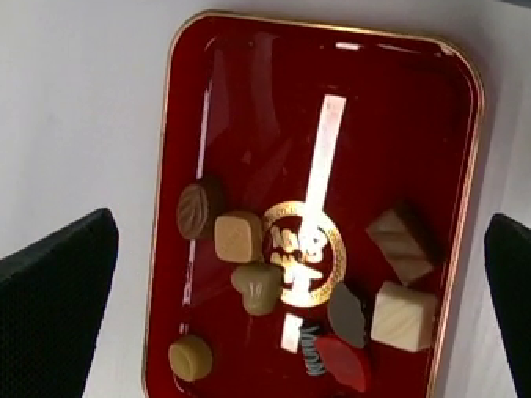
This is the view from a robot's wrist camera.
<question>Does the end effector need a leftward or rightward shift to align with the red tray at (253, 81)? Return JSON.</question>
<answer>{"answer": "left"}</answer>
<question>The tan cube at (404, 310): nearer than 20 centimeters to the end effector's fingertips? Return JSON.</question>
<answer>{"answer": true}</answer>
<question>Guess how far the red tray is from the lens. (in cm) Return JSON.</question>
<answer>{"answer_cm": 32.5}</answer>
